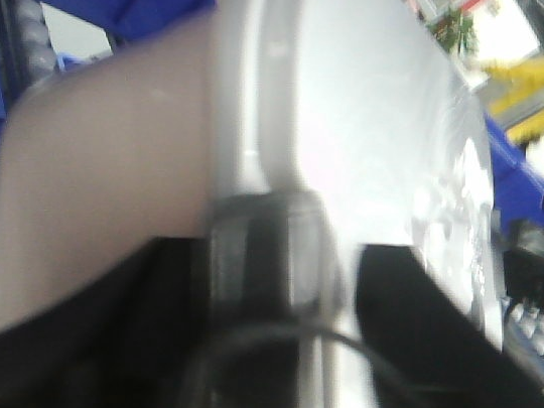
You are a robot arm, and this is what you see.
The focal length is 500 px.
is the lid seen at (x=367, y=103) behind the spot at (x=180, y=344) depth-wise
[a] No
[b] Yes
b
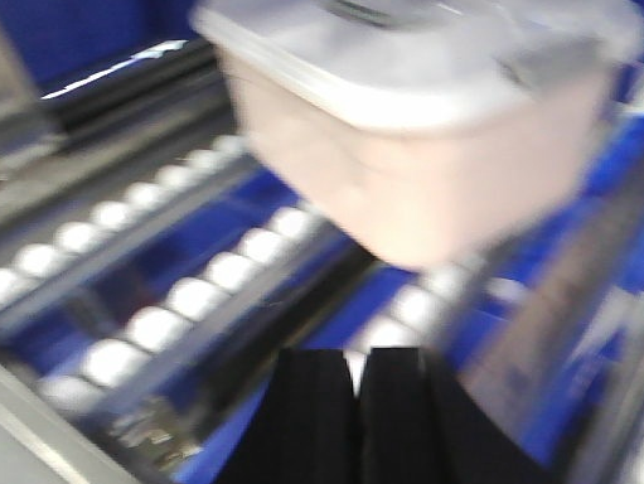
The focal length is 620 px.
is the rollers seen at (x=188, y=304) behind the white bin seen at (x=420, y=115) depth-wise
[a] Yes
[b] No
a
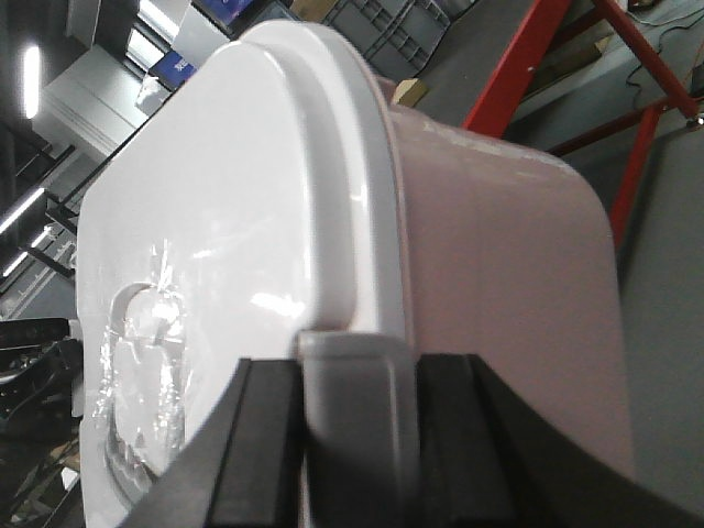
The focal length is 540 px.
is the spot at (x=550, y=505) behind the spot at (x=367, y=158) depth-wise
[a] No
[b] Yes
a
